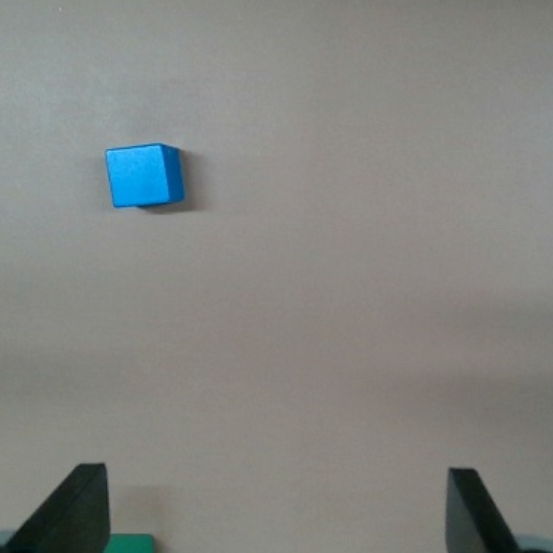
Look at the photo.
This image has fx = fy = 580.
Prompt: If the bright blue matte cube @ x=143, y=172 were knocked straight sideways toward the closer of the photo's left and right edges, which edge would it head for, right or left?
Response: Left.

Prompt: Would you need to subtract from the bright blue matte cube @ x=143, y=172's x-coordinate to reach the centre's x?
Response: No.

